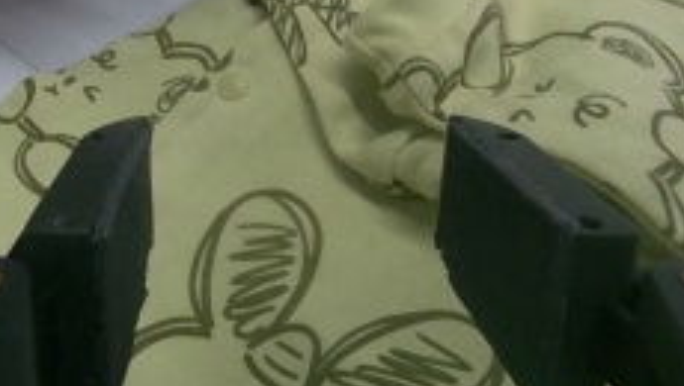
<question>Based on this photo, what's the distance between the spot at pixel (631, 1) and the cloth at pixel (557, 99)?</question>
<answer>around 65mm</answer>
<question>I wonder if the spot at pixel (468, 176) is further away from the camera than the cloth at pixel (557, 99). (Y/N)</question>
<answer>N</answer>
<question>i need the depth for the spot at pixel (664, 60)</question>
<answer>around 185mm</answer>
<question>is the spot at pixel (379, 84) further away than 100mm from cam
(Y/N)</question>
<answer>Y</answer>
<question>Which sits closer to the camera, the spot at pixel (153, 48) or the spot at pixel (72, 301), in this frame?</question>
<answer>the spot at pixel (72, 301)</answer>
